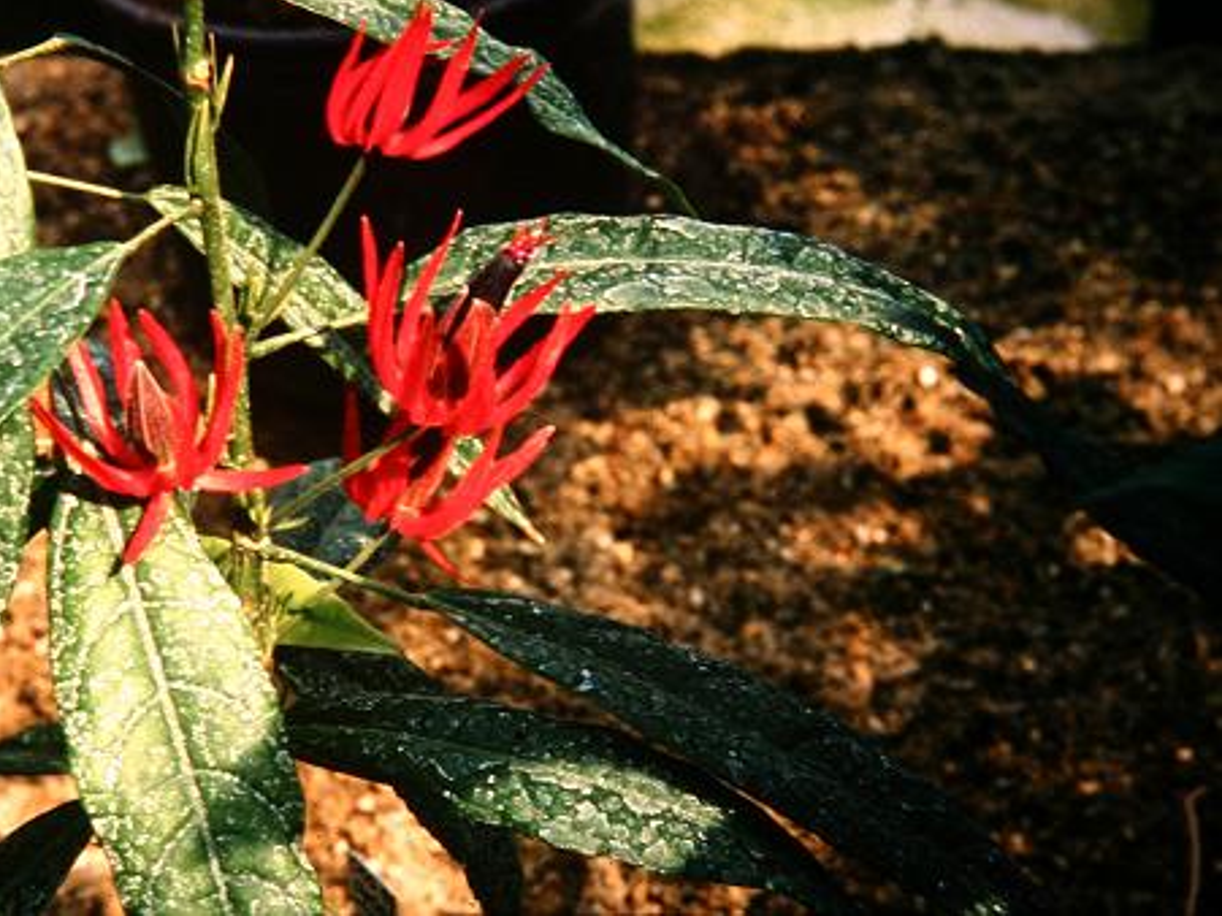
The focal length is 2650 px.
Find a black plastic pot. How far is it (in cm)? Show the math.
Position in the image: (315, 52)
Endpoints: (142, 123), (629, 25)
Apparent size = √((629 − 142)² + (123 − 25)²) = 497 px
Physical size ≈ 20.0 cm
Depth = focal length × physical size / apparent size = 2650 × 20.0 / 497 = 106.6 cm
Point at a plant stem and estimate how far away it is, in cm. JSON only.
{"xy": [199, 71], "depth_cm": 59.8}
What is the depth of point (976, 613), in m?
1.023
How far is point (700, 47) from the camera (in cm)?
139.7
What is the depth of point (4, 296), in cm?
57.4
